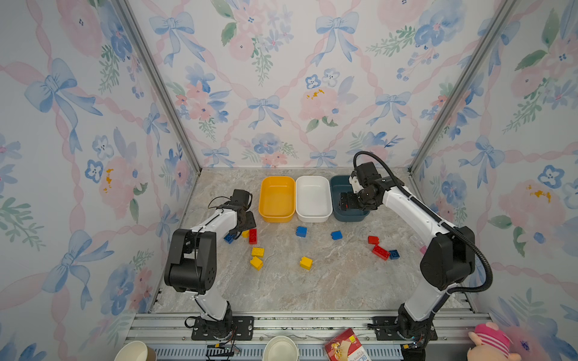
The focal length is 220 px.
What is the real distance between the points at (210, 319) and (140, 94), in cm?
79.8
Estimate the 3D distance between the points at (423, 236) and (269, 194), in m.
0.717
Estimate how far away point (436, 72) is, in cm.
87.4
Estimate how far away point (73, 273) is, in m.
0.545
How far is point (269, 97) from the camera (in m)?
0.963
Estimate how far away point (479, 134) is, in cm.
83.2
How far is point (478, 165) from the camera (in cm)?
83.5
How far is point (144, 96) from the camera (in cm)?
83.1
